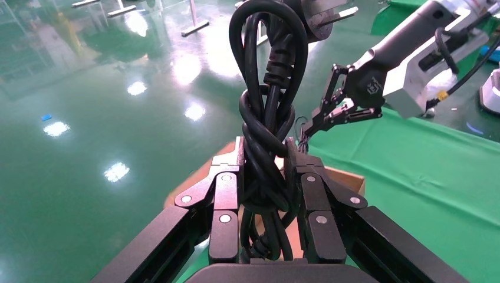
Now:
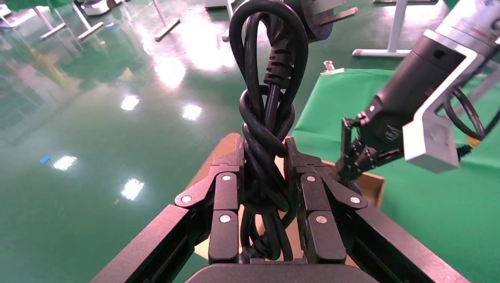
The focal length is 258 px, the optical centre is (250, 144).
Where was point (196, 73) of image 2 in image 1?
[212, 74]
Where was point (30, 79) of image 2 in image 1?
[48, 40]
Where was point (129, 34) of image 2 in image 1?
[157, 23]
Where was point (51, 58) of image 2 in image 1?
[76, 26]
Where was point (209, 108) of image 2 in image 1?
[217, 109]
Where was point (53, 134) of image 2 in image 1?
[58, 96]
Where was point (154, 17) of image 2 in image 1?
[185, 14]
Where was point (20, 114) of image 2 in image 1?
[31, 69]
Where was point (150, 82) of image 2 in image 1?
[166, 72]
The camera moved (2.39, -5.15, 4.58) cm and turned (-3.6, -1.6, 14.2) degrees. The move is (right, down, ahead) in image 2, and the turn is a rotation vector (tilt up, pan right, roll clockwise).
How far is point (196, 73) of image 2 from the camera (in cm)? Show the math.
Match in image 1: (212, 74)
Lens distortion: small
Without the rotation = (212, 74) rotated by (3.6, 1.6, -14.2) degrees = (200, 68)
Parallax in y = 68 - 73 = -5 px, too small to triangulate
Depth ≈ 243.5 cm
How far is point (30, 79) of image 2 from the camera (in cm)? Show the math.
Match in image 1: (48, 40)
Lens distortion: small
Without the rotation = (48, 40) rotated by (3.6, 1.6, -14.2) degrees = (34, 76)
Parallax in x = 34 - 30 = 4 px, too small to triangulate
Depth ≈ 305.9 cm
